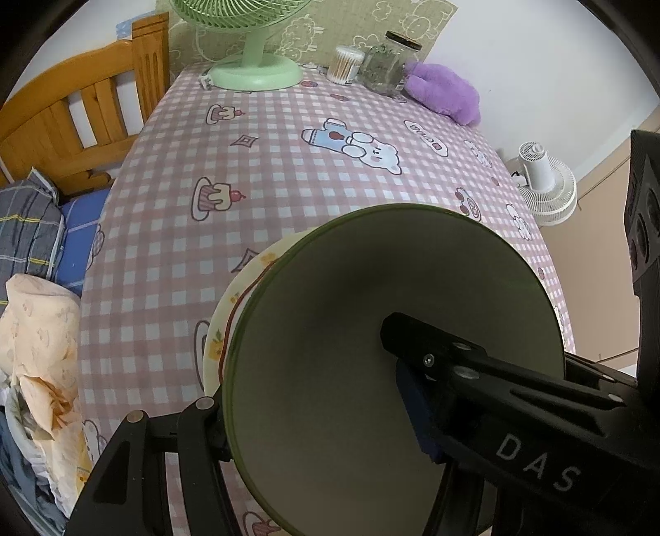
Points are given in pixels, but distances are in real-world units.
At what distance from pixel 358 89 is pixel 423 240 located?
0.447 metres

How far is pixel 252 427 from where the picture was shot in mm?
64

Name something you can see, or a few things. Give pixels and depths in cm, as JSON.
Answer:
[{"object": "cream plate", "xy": [239, 297], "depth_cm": 14.2}, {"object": "green bowl", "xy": [330, 330], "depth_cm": 10.7}]

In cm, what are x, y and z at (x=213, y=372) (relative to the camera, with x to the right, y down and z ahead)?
(-6.6, 4.6, 12.4)

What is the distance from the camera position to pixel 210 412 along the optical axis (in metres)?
0.069

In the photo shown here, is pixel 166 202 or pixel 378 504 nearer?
pixel 378 504

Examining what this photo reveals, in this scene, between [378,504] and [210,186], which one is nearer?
[378,504]

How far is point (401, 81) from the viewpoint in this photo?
35.6 centimetres

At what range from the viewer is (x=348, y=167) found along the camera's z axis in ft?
0.880

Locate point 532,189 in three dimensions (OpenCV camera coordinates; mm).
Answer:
(643, -317, 584)

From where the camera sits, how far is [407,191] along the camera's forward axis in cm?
28.2

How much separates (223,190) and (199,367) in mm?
159

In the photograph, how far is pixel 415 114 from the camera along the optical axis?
389 mm

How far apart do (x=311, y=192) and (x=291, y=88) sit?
24.5cm

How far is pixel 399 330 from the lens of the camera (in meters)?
0.105

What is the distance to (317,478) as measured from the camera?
0.078m

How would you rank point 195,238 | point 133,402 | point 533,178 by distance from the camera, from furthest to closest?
point 533,178, point 195,238, point 133,402

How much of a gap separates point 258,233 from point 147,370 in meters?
0.143
